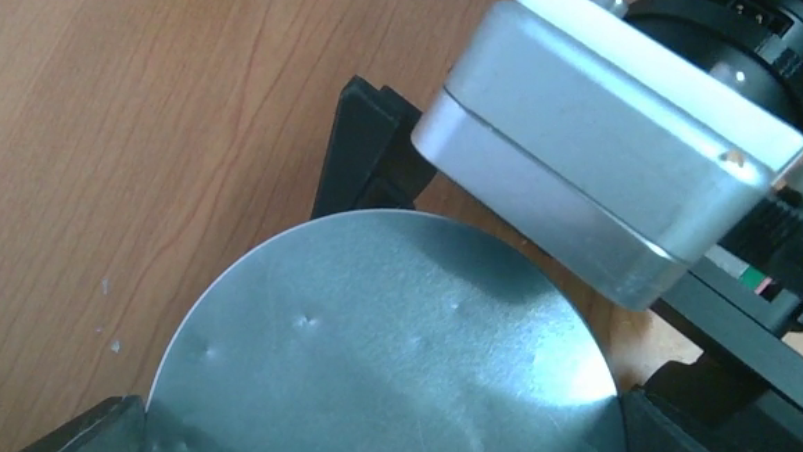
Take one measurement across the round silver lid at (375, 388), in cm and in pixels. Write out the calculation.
True size ~ 7.9 cm
Edges: (153, 388), (615, 388)
Size in pixels = 615 - 153 = 462 px
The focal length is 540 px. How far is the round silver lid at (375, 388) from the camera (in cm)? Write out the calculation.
Distance from the camera = focal length * true size / size in pixels = 540 * 7.9 / 462 = 9.2 cm
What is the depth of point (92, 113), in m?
0.234
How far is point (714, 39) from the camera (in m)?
0.115
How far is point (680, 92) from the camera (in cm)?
7.5
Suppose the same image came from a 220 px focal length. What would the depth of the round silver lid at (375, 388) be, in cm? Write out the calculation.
Distance from the camera = focal length * true size / size in pixels = 220 * 7.9 / 462 = 3.8 cm
